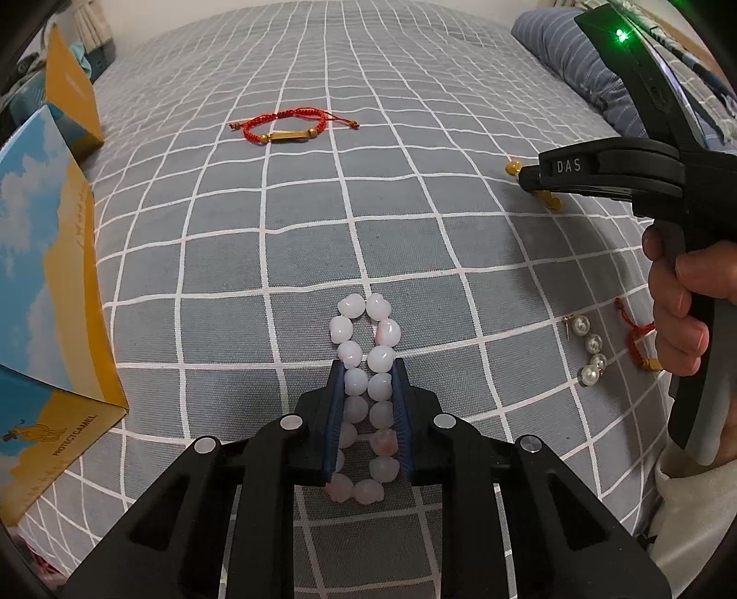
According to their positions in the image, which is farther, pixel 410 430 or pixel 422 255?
pixel 422 255

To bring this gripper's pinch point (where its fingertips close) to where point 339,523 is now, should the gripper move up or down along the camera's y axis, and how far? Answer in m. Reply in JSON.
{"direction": "down", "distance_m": 0.057}

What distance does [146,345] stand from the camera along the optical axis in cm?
11.1

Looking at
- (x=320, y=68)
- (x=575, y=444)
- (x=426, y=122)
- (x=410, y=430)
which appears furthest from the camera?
(x=320, y=68)

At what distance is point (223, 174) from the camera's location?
6.44 inches

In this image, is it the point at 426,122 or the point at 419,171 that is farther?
the point at 426,122

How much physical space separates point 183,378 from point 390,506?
0.356 feet

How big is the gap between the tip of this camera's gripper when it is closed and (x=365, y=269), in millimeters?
52

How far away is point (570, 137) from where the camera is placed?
10.30 inches

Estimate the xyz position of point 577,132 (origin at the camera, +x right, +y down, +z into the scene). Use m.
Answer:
(0.319, -0.257, 0.280)

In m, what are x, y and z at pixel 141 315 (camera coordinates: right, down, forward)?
(-0.120, 0.007, 0.117)

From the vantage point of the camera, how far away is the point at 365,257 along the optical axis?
0.463ft

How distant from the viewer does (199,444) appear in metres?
0.06

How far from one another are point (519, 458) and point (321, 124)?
0.24 metres

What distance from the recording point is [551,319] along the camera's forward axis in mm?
136

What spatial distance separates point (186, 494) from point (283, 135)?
8.73 inches

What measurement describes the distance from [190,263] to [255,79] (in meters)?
0.30

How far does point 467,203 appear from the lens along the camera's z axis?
0.16 m

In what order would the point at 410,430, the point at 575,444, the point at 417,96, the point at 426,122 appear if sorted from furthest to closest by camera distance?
the point at 417,96 → the point at 426,122 → the point at 575,444 → the point at 410,430

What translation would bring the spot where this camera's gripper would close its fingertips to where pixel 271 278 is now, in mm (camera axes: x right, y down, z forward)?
(-46, -47, 3)

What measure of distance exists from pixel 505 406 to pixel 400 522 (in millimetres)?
72

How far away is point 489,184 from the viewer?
175 millimetres

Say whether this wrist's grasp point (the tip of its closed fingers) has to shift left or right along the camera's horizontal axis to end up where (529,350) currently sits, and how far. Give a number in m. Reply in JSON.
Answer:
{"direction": "right", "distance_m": 0.084}

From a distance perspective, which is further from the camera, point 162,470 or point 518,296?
point 518,296

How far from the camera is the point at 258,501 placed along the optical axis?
0.152ft

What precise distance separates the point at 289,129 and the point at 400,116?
0.10 meters

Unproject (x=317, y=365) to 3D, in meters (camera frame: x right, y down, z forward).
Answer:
(-0.021, 0.027, 0.121)
